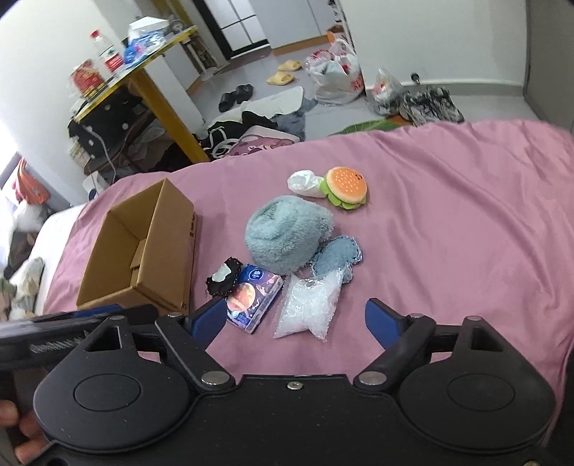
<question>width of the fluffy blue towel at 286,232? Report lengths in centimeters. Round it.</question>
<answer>8 cm</answer>
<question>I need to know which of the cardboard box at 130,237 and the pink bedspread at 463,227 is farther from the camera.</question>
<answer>the cardboard box</answer>
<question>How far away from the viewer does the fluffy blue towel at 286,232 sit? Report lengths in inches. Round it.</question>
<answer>10 in</answer>
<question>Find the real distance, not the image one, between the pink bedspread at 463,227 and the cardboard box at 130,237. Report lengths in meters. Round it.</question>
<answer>0.54 m</answer>
